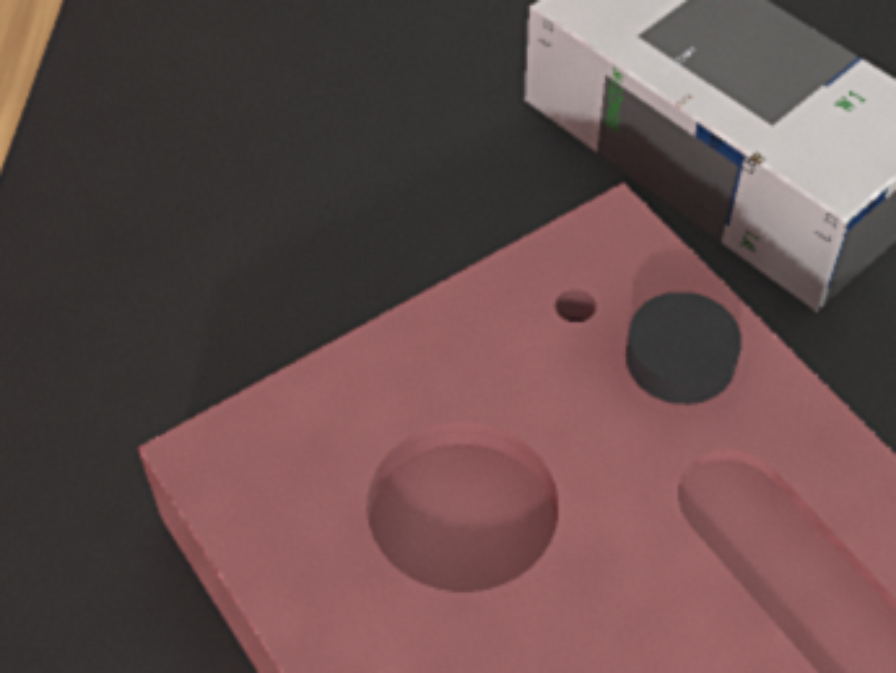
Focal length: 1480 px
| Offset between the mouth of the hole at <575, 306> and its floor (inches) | 0.5 |
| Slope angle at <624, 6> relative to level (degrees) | 0 |
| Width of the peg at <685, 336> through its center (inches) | 1.1 |
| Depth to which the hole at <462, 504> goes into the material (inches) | 0.4 |
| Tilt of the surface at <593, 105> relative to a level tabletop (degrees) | 90 |
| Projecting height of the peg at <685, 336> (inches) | 0.4 |
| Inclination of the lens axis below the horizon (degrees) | 55 |
